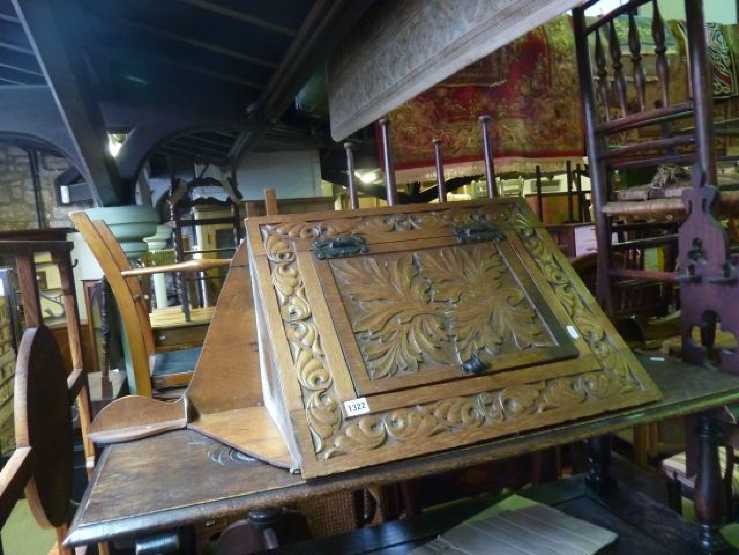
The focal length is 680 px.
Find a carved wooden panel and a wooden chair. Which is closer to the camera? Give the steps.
Carved wooden panel: at (425, 331), depth ~ 110.7 cm
Wooden chair: at (137, 311), depth ~ 187.0 cm
Depths: 110.7 < 187.0
Answer: carved wooden panel
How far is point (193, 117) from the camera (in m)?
2.677
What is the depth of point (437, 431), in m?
1.006
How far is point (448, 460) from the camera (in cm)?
98.4
